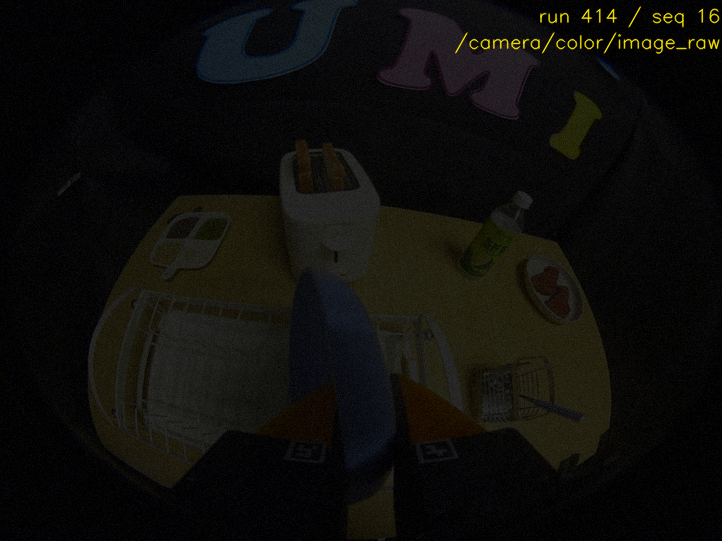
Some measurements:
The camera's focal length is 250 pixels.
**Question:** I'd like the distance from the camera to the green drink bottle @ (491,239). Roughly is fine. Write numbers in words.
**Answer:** Thirty-six centimetres.

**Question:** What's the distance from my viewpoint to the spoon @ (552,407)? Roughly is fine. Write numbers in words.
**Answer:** Nineteen centimetres.

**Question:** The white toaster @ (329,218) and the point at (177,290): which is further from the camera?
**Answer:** The point at (177,290).

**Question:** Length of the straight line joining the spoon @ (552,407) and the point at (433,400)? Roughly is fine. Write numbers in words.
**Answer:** Twenty-six centimetres.

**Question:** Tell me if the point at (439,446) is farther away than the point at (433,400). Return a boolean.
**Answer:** False

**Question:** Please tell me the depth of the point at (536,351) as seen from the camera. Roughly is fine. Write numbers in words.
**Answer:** Thirty-four centimetres.

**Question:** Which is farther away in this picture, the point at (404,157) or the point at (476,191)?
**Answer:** The point at (476,191).

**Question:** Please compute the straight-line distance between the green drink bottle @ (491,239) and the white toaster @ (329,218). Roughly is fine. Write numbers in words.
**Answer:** Twenty-six centimetres.

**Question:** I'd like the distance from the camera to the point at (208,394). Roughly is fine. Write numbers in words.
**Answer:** Twenty-three centimetres.

